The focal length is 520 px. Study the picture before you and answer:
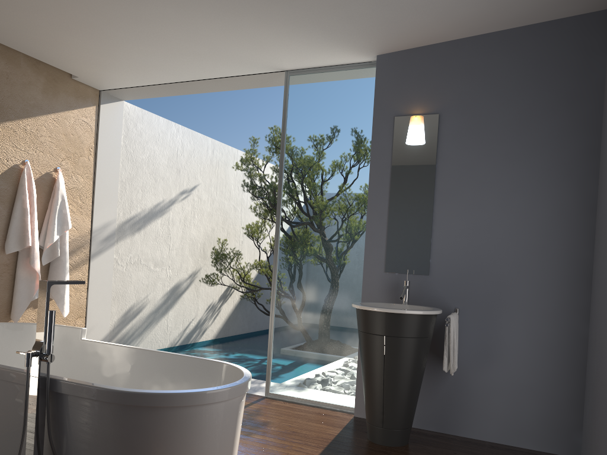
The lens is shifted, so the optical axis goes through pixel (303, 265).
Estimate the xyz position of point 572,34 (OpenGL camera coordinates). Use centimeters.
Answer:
(192, 165, -375)

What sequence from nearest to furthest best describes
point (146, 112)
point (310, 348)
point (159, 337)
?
1. point (310, 348)
2. point (146, 112)
3. point (159, 337)

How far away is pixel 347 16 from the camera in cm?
370

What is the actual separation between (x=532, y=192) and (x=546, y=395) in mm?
1466

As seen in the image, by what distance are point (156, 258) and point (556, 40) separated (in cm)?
500

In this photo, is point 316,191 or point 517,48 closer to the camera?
point 517,48

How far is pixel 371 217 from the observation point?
4.33 m

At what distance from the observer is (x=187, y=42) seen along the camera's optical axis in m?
4.32

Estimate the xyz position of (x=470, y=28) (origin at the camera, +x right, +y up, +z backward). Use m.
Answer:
(1.24, 1.77, -3.90)

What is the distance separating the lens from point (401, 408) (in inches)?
143

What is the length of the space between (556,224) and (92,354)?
334cm

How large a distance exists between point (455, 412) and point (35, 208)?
4.18 meters

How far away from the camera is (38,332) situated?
7.93ft

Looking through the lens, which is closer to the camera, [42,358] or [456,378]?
[42,358]

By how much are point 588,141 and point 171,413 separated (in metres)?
3.30

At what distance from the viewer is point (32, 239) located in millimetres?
4939

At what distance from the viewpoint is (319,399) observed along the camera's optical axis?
4.61 meters

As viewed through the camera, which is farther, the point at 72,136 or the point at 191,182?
the point at 191,182

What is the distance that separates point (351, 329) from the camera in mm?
4503

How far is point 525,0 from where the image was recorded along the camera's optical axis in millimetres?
3532

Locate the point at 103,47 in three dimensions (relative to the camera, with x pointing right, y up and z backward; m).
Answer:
(-1.73, 1.88, -4.53)

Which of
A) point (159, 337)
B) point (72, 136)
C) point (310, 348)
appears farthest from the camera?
point (159, 337)

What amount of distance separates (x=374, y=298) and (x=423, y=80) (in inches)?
70.3
